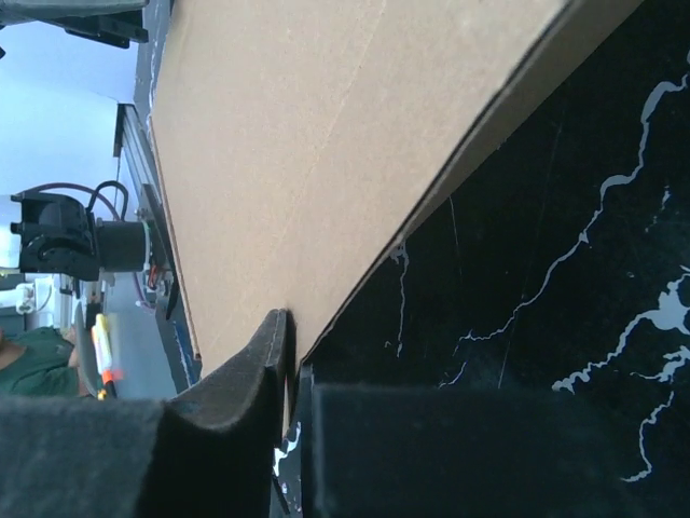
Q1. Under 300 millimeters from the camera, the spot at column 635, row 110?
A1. Yes

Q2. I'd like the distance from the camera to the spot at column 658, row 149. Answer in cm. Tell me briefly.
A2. The z-distance from the camera to the spot at column 658, row 149 is 12.2 centimeters.

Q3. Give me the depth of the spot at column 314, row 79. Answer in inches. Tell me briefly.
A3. The distance from the camera to the spot at column 314, row 79 is 5.6 inches.

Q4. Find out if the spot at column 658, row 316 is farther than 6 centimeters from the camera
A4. Yes

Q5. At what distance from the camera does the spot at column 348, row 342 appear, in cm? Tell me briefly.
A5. The distance from the camera to the spot at column 348, row 342 is 23.4 centimeters.

